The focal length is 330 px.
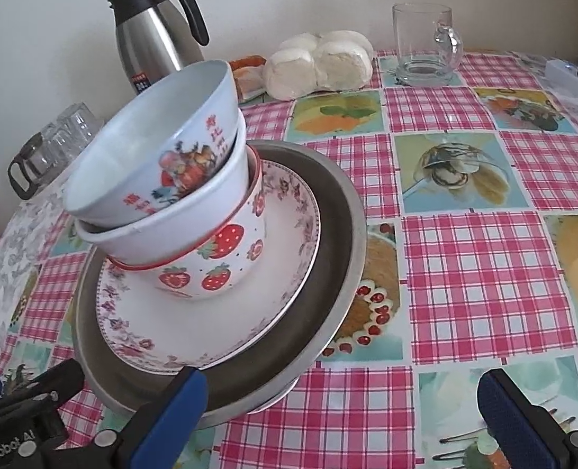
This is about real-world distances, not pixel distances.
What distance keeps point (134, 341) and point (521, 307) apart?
0.882 ft

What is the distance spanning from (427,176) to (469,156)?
0.06 metres

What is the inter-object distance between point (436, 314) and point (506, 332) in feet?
0.17

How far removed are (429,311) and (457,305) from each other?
0.02 meters

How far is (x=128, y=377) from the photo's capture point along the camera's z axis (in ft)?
0.57

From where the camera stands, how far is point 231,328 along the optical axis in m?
0.19

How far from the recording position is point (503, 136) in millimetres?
287

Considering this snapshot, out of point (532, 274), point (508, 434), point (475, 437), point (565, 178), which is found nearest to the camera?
point (508, 434)

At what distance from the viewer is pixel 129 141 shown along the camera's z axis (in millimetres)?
195

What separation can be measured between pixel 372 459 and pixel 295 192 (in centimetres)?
18.3

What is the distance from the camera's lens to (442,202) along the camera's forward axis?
254 mm

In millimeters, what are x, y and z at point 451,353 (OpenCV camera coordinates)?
(100, 74, 175)

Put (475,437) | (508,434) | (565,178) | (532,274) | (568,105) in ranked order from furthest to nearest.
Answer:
(568,105)
(565,178)
(532,274)
(475,437)
(508,434)

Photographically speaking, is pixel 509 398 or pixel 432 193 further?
pixel 432 193

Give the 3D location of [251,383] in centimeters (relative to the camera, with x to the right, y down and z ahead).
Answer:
(-2.0, 7.2, 14.8)

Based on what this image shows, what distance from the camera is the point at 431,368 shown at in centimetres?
17.3

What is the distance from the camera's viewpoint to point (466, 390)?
155 mm

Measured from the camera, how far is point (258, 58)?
51.4 cm

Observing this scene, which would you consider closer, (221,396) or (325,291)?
(221,396)

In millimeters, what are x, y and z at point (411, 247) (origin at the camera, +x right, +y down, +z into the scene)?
(92, 9, 234)

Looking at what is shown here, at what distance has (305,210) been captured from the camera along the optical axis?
8.64 inches

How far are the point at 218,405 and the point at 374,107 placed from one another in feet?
1.18

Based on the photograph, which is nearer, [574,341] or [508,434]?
[508,434]
